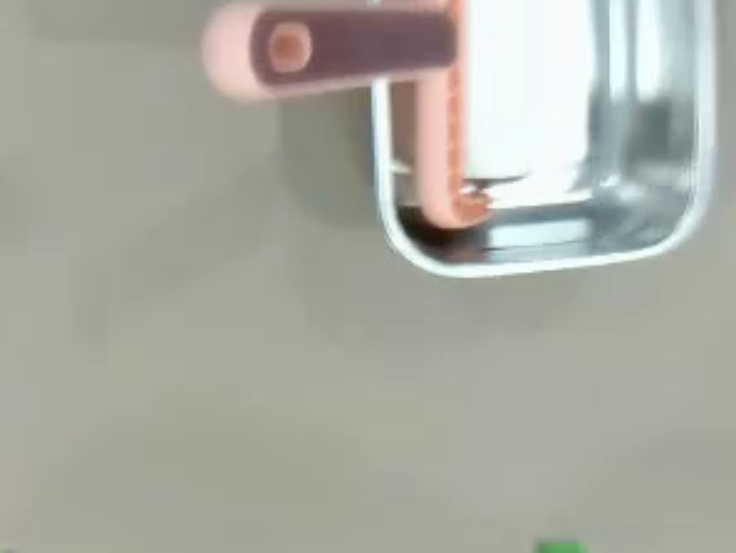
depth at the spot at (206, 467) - 38.1 centimeters
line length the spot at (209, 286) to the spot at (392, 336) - 8.1 centimeters
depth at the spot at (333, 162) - 35.6 centimeters
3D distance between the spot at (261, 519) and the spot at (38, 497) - 10.1 centimeters
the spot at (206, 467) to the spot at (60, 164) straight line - 14.5 centimeters
